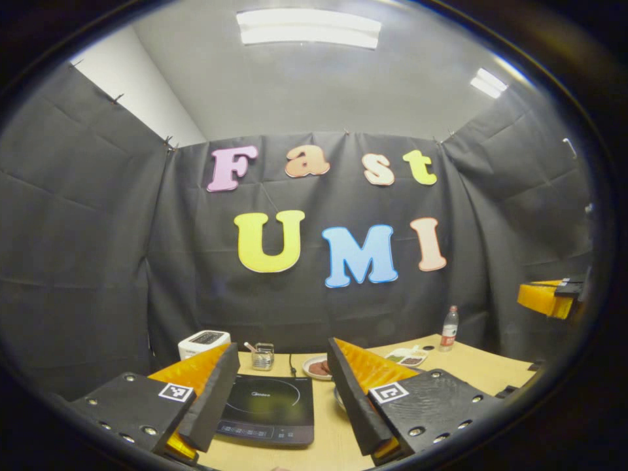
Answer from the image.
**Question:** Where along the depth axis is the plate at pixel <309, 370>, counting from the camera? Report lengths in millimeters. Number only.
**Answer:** 650

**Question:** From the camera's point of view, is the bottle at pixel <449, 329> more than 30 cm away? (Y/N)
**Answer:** Y

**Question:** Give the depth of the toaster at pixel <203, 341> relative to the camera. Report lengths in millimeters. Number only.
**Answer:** 555

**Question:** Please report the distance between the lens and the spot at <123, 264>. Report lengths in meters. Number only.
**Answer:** 0.678

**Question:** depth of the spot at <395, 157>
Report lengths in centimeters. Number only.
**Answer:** 126.0

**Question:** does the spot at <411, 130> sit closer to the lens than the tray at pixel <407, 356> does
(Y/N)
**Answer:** N

